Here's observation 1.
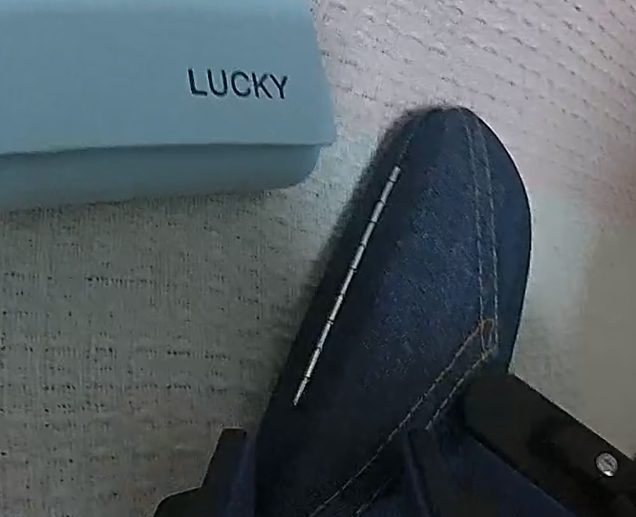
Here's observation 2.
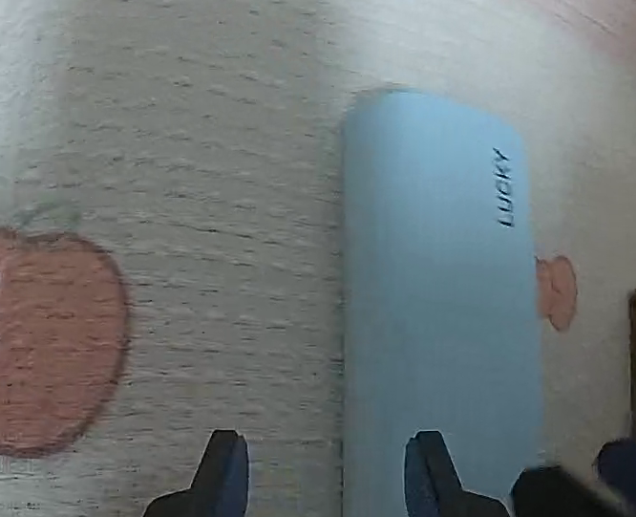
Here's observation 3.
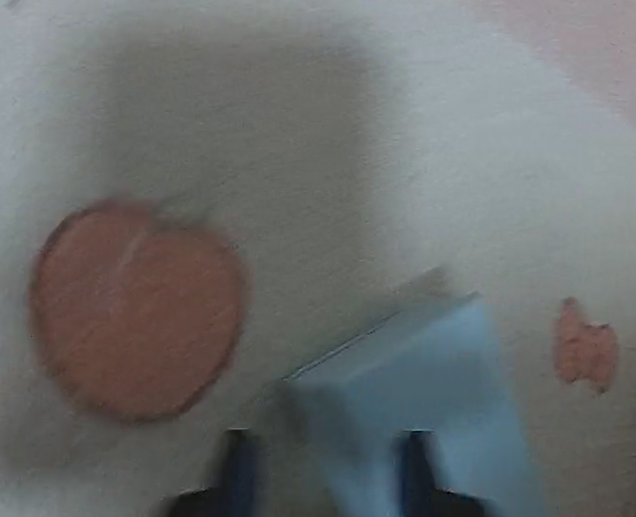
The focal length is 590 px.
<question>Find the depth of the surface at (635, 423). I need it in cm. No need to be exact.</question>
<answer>27 cm</answer>
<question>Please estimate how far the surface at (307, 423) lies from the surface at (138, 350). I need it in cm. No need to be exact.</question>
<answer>5 cm</answer>
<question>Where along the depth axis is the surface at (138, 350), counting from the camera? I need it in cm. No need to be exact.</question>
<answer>15 cm</answer>
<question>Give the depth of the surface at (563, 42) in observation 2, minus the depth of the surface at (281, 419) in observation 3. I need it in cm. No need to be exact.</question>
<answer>12 cm</answer>
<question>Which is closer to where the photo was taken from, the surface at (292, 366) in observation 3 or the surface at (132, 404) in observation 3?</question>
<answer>The surface at (132, 404) in observation 3</answer>
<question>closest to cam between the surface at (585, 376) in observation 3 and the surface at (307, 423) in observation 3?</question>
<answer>The surface at (307, 423) in observation 3</answer>
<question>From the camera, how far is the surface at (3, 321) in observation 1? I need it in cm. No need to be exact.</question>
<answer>12 cm</answer>
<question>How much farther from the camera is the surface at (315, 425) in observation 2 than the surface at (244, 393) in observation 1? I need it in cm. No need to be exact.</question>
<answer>3 cm</answer>
